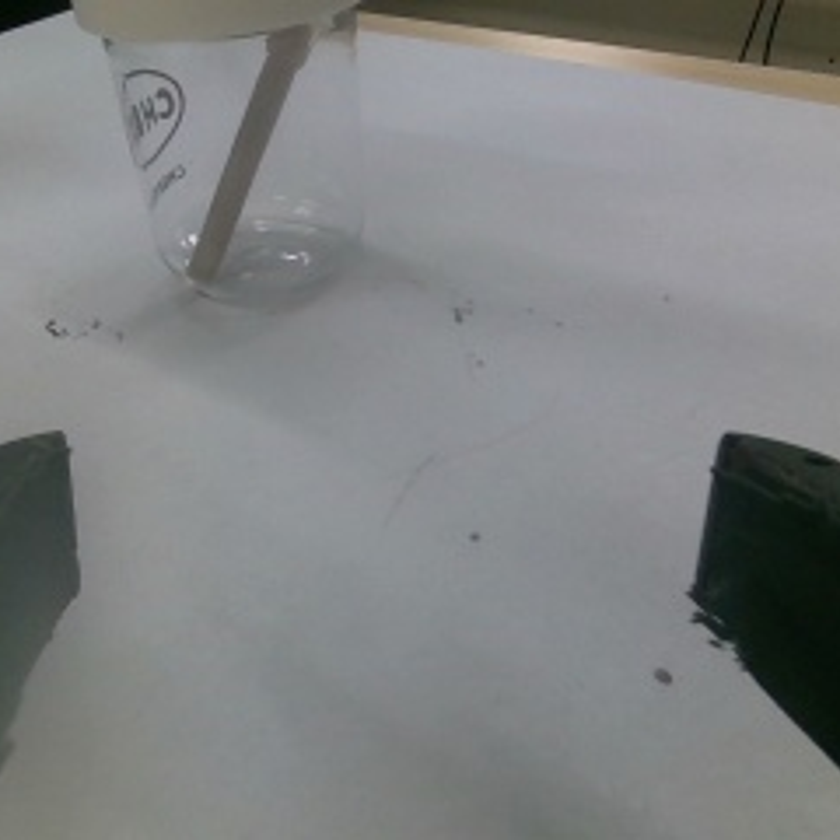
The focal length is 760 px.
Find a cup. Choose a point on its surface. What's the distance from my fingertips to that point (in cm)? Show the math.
Where the fingertips would meet: at (377, 463), depth ≈ 11.2 cm
Cup: at (232, 68), depth ≈ 18.7 cm
Ahead = object depth - fingertip depth = 18.7 - 11.2 = 7.5 cm
Right of the fingertips ≈ -3.0 cm
Down from the fingertips ≈ -9.3 cm
Total distance = sqrt(ahead^2 + right^2 + down^2) = sqrt(7.5^2 + (-3.0)^2 + (-9.3)^2) = 12.3 cm
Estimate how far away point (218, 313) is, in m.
0.248
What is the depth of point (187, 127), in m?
0.202
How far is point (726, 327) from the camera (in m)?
0.219
